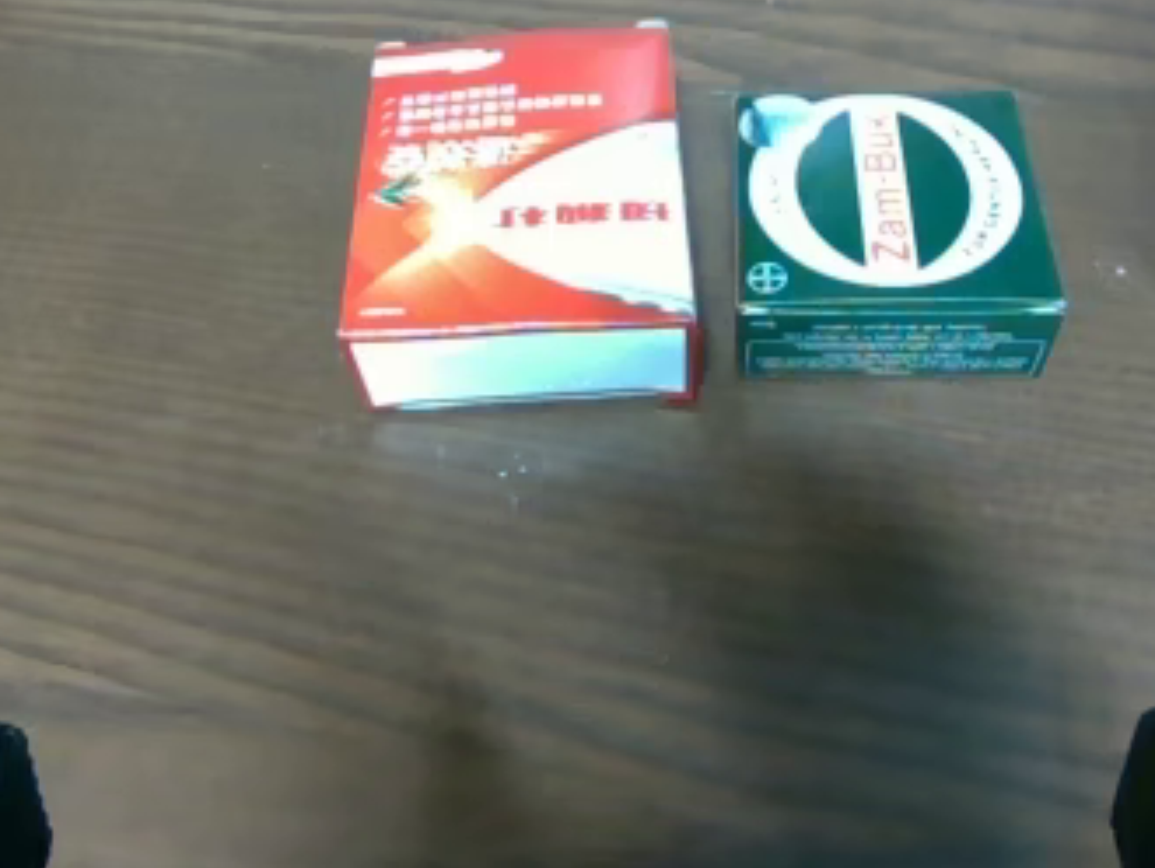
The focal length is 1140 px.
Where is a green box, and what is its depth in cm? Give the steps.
Position in the image: (897, 260)
Endpoints: (741, 237), (1046, 233)
Apparent size = √((1046 − 741)² + (237 − 233)²) = 305 px
True size ≈ 6.0 cm
Depth = focal length × true size / apparent size = 1140 × 6.0 / 305 = 22.4 cm
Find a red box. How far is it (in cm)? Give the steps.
Position in the image: (523, 299)
Endpoints: (354, 224), (686, 210)
Apparent size = √((686 − 354)² + (224 − 210)²) = 332 px
True size ≈ 7.0 cm
Depth = focal length × true size / apparent size = 1140 × 7.0 / 332 = 24.0 cm
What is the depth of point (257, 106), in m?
0.311
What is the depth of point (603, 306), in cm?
22.4
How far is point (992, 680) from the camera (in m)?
0.202
